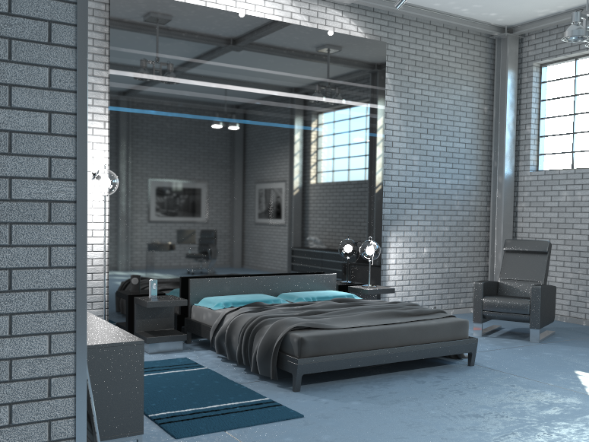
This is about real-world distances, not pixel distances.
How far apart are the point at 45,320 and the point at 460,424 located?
3003mm

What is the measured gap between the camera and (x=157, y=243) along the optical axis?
6.93 m

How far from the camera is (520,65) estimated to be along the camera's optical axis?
946 centimetres

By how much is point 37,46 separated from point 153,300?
4477 millimetres

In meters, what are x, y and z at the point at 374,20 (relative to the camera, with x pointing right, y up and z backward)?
(1.00, 2.49, -8.48)

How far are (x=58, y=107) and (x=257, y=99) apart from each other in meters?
5.36

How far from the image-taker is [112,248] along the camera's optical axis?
22.0ft

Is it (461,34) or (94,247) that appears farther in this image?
(461,34)

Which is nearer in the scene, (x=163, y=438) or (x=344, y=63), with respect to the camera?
(x=163, y=438)

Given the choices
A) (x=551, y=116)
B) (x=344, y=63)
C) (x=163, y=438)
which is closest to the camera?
(x=163, y=438)

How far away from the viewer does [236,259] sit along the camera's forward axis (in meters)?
7.39

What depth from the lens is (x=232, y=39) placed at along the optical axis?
7.33m

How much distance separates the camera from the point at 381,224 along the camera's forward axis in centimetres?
841

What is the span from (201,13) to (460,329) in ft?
13.6

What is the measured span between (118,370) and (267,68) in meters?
4.83

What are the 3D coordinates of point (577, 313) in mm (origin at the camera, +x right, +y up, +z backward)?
(3672, -1190, -8577)

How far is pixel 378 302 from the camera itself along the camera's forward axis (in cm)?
685

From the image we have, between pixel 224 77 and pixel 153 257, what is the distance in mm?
2052

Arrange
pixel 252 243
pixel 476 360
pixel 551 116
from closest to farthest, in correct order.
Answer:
pixel 476 360
pixel 252 243
pixel 551 116

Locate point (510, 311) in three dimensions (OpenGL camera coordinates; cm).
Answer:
(239, -100, -735)

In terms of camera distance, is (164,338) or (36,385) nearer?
(36,385)

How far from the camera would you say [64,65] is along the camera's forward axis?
2.23 meters

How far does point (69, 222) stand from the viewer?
2.25 metres
